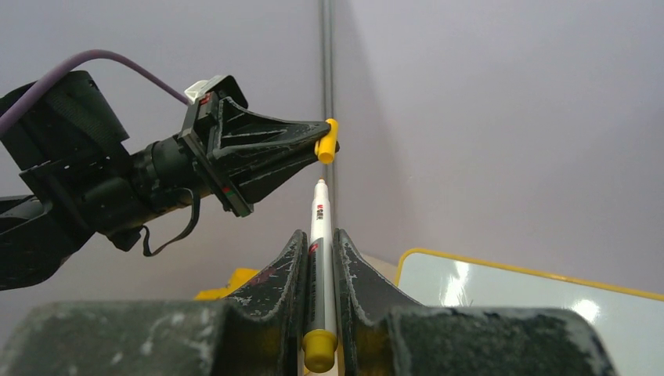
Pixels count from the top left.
Where along the depth axis is the point at (257,182), counting from the camera?
Answer: Around 25.3 centimeters.
Estimate the camera's range to the point at (557,279).
Answer: Around 38.9 centimeters.
What is the depth value of the point at (373,178)?
Answer: Around 93.3 centimeters.
How much is the distance from the point at (373,178) to the point at (624,231)?
Answer: Around 53.8 centimeters.
Does the point at (23,143) or the point at (158,23) sit farther from the camera?
Answer: The point at (158,23).
From this vantage point, how far off is the point at (336,129)?
Answer: Around 24.7 centimeters.
Tell me the distance from the viewpoint to the point at (624,231).
Answer: Around 58.6 centimeters.
